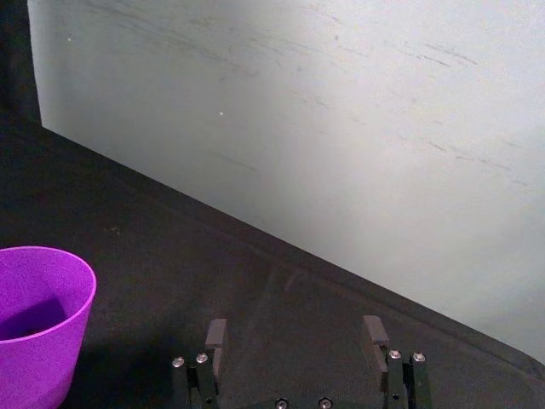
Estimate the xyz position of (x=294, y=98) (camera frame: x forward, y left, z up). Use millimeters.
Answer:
(644, -43, 205)

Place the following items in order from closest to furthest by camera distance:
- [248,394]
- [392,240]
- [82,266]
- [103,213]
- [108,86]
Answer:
[82,266] → [248,394] → [103,213] → [392,240] → [108,86]

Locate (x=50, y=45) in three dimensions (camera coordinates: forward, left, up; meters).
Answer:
(0.783, 0.521, 0.376)

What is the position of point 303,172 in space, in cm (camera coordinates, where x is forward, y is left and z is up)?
(69.2, -6.5, 6.7)

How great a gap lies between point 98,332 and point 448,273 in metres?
0.649

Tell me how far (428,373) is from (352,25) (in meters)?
0.533

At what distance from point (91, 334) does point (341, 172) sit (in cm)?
52.8

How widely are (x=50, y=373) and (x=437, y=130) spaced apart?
2.034 feet

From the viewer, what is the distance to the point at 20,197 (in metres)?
0.343

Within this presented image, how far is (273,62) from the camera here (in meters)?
0.634

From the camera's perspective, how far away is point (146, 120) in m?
0.768

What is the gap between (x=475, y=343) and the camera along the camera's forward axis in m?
0.345

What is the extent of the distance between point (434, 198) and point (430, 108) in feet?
0.542

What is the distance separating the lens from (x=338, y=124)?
2.086 feet

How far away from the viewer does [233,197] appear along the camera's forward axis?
76.6cm

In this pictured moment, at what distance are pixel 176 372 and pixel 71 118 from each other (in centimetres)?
89.7

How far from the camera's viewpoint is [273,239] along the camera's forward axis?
41.3 cm

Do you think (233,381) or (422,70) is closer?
(233,381)

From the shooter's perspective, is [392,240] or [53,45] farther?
[53,45]

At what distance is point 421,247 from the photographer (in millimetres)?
671

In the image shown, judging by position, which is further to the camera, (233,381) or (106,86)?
(106,86)

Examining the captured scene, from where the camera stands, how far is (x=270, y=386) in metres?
0.251

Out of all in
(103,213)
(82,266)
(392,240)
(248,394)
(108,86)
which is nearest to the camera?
(82,266)
